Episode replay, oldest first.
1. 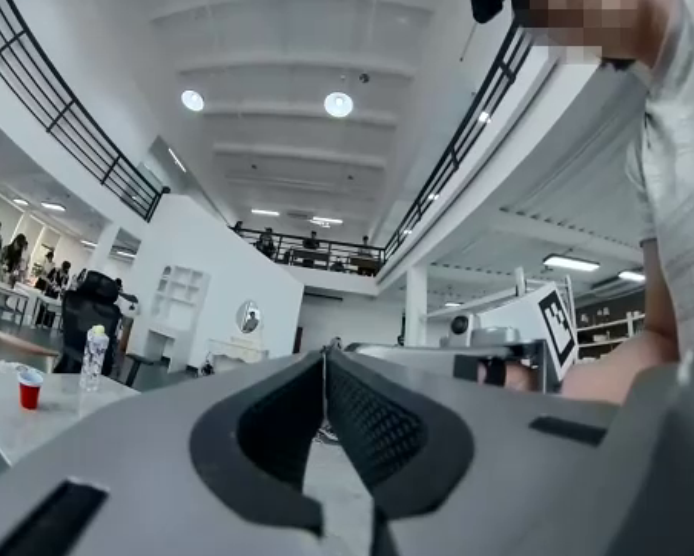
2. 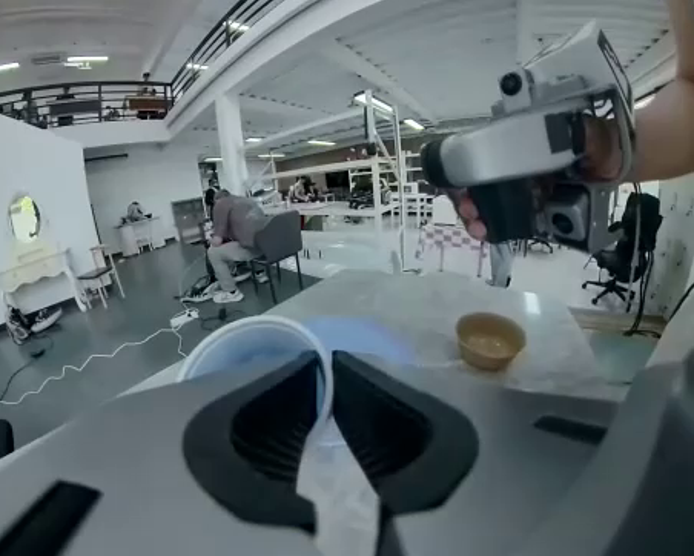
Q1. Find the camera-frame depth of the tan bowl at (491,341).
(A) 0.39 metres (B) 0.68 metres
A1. A

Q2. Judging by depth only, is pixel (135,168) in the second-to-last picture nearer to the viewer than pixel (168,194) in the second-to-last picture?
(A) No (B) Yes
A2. B

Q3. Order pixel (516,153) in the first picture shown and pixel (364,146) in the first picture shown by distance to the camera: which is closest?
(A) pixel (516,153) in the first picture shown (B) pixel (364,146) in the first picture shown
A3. A

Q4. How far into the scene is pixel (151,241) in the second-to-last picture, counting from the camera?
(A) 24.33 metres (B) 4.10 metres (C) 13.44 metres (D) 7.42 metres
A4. B

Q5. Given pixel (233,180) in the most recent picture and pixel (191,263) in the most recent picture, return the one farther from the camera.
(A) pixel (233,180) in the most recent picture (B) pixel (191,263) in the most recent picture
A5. B

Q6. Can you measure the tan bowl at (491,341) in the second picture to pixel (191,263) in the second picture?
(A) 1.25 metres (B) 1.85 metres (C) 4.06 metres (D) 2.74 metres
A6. C

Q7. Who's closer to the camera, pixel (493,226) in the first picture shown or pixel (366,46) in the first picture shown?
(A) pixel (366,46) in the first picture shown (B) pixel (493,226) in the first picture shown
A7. B

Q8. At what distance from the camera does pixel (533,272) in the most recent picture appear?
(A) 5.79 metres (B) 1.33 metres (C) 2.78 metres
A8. C

